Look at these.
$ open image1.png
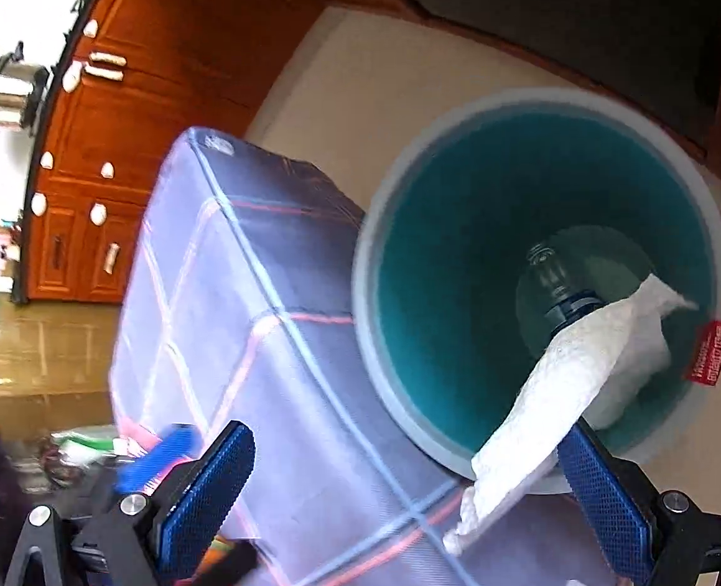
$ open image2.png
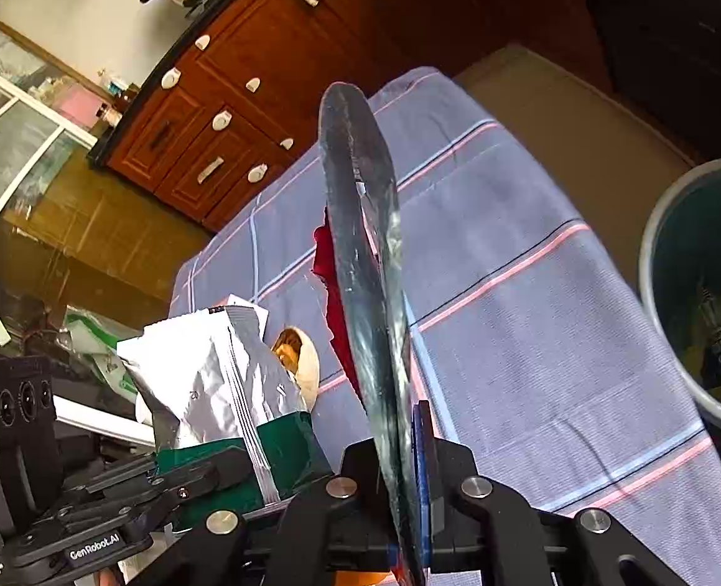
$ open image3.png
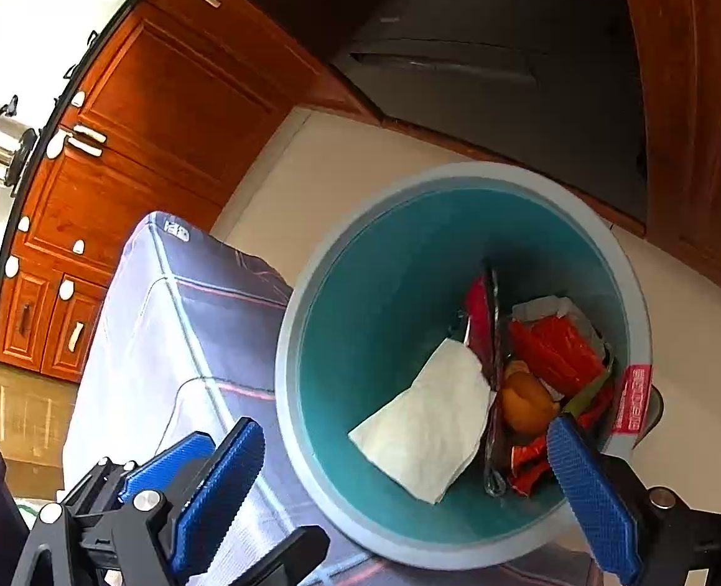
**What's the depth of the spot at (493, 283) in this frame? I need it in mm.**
It's 287 mm away.

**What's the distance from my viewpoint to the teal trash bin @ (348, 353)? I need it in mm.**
Its depth is about 310 mm.

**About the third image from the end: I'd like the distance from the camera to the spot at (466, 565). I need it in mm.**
It's roughly 157 mm from the lens.

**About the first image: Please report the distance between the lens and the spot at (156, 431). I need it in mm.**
I'd say 405 mm.

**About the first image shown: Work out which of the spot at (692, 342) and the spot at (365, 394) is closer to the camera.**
The spot at (692, 342) is in front.

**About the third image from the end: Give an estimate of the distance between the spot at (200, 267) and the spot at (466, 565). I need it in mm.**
It comes to 303 mm.

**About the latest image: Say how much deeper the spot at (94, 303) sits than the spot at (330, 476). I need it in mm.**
The spot at (94, 303) is farther by 849 mm.

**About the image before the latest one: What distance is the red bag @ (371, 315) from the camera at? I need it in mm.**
70 mm from the camera.

